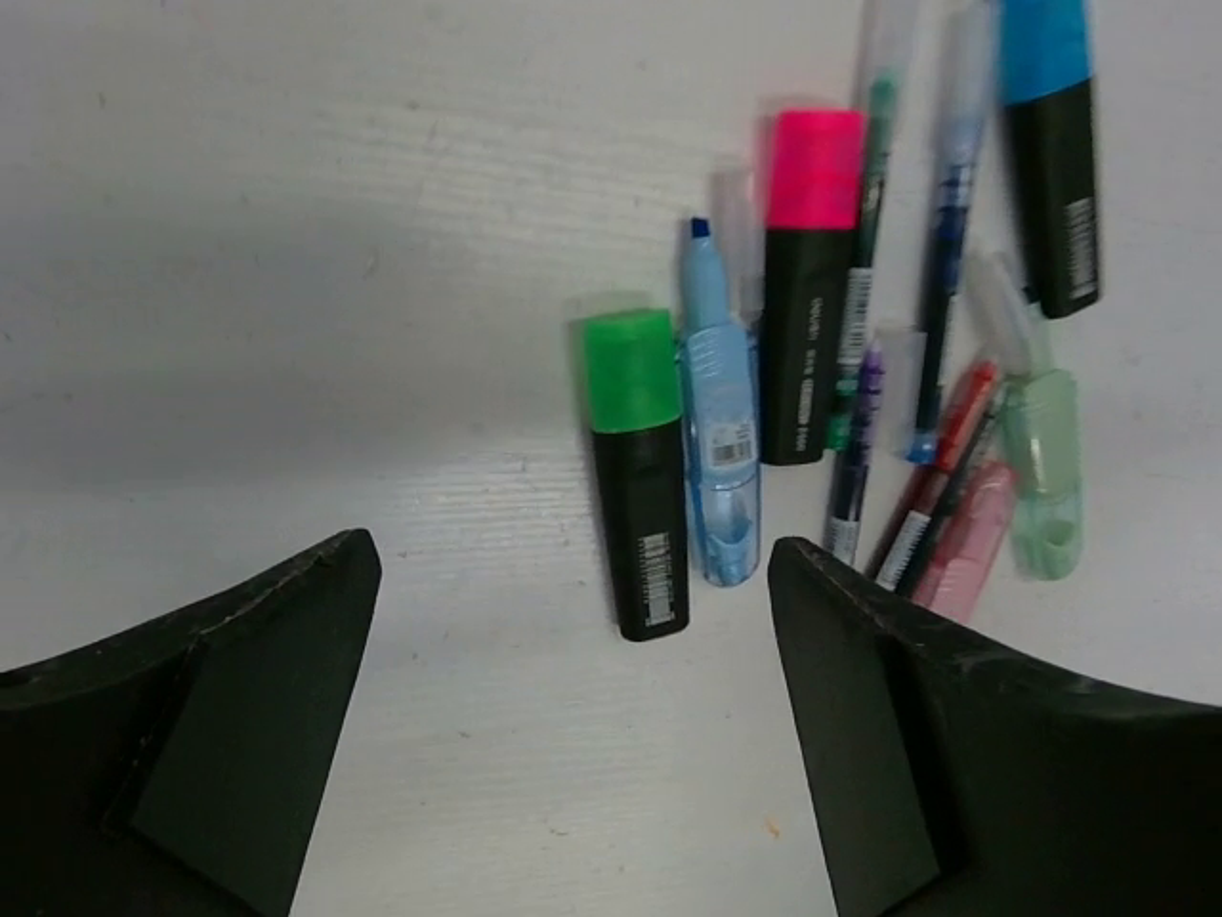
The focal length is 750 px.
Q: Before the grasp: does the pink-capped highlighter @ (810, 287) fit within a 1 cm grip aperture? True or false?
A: false
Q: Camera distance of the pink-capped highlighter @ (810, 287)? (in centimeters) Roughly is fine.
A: 22 cm
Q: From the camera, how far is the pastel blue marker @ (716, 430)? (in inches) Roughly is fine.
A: 9 in
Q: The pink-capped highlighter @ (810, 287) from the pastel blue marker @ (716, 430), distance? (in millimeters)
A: 51 mm
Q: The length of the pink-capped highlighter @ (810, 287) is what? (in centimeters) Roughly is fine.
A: 10 cm
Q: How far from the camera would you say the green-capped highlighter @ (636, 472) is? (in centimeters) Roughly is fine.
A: 22 cm
